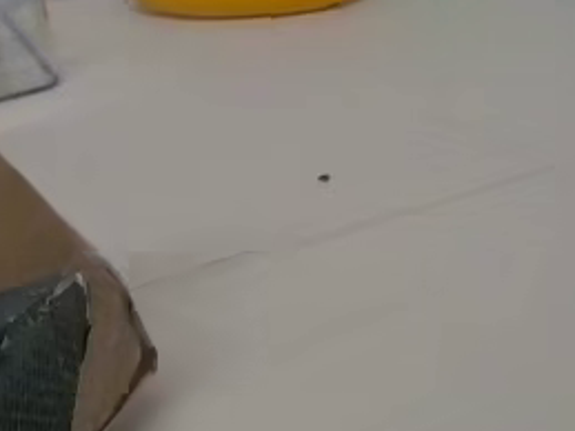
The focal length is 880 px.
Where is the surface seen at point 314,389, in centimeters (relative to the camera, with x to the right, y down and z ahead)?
(0.7, 4.9, 24.6)

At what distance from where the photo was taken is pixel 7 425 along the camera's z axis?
7.3 centimetres

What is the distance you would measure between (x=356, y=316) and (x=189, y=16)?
351mm

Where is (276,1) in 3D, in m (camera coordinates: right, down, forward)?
(-0.007, -0.137, 0.563)

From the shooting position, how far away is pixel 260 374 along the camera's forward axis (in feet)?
0.831

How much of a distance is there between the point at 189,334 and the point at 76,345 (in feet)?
0.569

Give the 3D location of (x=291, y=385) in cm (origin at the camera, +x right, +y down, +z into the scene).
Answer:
(0.1, 4.8, 24.9)

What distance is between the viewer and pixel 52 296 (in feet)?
0.306

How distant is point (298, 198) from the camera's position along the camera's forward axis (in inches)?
13.76

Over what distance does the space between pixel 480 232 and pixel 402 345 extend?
0.074 metres

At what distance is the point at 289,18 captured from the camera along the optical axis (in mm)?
568

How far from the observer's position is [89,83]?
482 mm

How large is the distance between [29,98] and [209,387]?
269 millimetres

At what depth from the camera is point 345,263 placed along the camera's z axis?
0.306 m

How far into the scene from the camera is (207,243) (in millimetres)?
322

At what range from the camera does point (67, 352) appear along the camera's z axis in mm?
97
